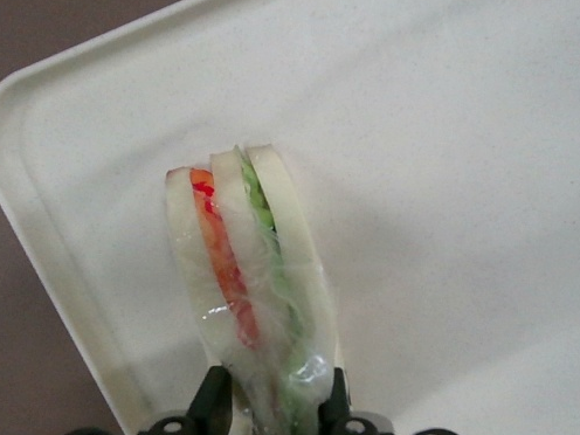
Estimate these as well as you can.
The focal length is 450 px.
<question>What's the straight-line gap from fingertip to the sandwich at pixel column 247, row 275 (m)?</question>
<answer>roughly 0.044 m</answer>
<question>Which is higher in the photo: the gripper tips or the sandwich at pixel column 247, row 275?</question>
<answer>the sandwich at pixel column 247, row 275</answer>
